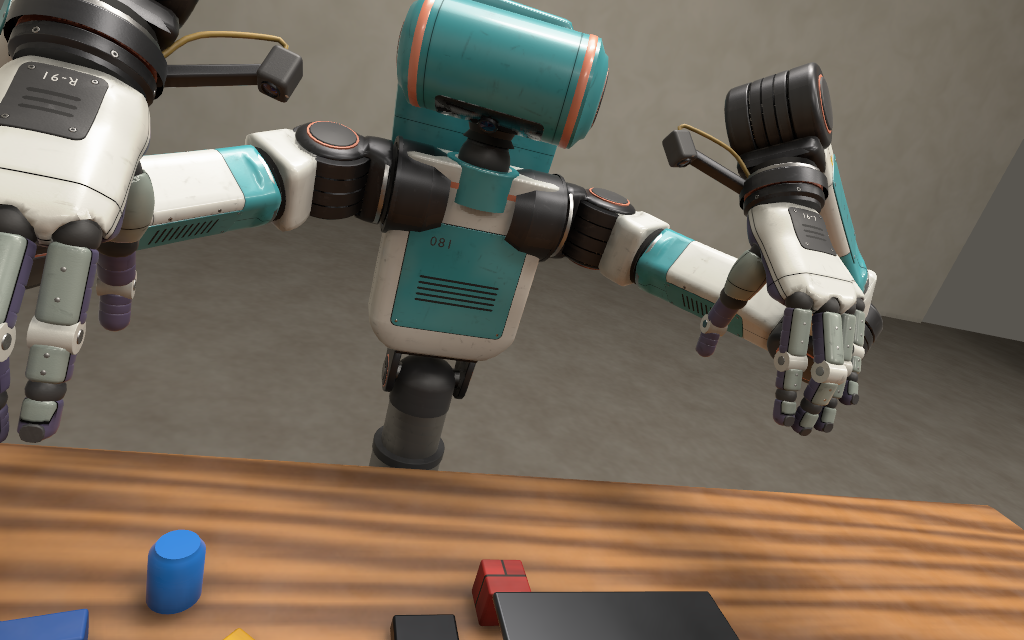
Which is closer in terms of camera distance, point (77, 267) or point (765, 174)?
point (77, 267)

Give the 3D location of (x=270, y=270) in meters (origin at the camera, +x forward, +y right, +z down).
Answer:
(3.629, -1.472, -0.302)

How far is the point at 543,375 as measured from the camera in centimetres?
328.4

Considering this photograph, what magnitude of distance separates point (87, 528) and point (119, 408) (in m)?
1.833

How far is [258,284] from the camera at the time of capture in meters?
3.395

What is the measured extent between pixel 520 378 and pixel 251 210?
2575 millimetres

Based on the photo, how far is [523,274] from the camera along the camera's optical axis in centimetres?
85.8

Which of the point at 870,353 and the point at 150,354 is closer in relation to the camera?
the point at 150,354

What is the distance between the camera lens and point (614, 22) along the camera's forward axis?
5268 millimetres

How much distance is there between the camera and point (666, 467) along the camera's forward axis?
2730mm

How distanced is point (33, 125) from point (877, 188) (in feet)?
25.783

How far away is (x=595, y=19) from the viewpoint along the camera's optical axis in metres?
5.219

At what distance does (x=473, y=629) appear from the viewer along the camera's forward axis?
58.2 centimetres

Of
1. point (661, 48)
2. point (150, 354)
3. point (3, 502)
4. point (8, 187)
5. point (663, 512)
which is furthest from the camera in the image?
point (661, 48)

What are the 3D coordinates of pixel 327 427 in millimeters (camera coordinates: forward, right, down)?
(2332, -723, 421)

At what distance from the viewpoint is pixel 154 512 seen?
61.0 centimetres

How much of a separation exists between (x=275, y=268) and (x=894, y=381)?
490.2 cm

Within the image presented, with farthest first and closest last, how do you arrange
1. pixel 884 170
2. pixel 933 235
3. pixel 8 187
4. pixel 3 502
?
pixel 933 235 > pixel 884 170 > pixel 3 502 > pixel 8 187

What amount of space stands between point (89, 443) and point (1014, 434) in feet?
19.058

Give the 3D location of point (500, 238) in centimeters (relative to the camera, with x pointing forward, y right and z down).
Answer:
(82.1, -1.6, -11.2)

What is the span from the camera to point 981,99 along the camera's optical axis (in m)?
6.520

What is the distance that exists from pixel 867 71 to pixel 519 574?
7104 mm

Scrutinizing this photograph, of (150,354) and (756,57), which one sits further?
(756,57)
